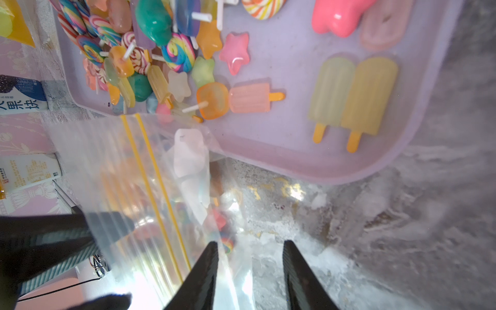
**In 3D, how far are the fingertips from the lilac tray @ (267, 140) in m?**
That's about 0.059 m.

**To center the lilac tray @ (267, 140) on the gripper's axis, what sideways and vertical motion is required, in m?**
You'd move 0.011 m to the right and 0.047 m up.

